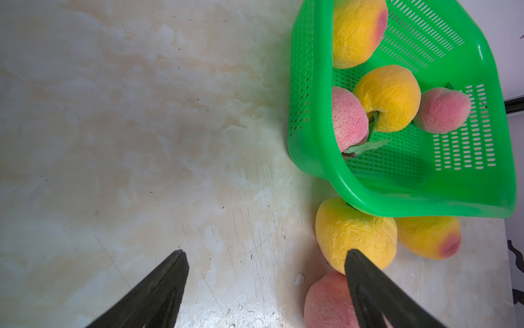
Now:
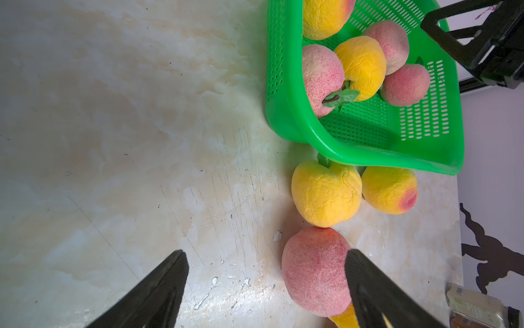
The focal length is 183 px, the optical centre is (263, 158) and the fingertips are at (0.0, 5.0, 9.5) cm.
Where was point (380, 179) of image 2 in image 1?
[415, 220]
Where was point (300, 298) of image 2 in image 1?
out of view
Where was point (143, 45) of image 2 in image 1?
[174, 84]
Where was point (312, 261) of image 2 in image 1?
[341, 321]
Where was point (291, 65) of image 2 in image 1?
[320, 111]
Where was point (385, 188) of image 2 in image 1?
[421, 229]
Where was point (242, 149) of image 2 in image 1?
[264, 184]
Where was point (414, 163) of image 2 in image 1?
[456, 209]
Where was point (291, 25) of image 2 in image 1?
[323, 70]
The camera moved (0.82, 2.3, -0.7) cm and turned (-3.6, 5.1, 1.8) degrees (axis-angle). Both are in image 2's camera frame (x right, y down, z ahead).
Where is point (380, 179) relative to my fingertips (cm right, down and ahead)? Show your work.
Match in image 1: (415, 220)
Lens distortion: small, but non-square pixels can throw off triangulation
Depth ≈ 26.9 cm
Right of the camera ≈ 17.0 cm
Down from the camera ≈ 3.0 cm
Offset = (right, down, depth) - fingertips = (17.0, 3.0, 26.9) - (0.0, 5.0, 9.5) = (17.0, -2.0, 17.4) cm
Between the fingers? no
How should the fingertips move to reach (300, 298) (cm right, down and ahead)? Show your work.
Match in image 1: out of view, so can't triangulate
Depth ≈ 17.4 cm
Right of the camera ≈ 3.5 cm
Down from the camera ≈ 12.5 cm
Offset = (right, down, depth) - fingertips = (3.5, 12.5, 17.4) - (0.0, 5.0, 9.5) = (3.5, 7.5, 7.9) cm
Between the fingers? no
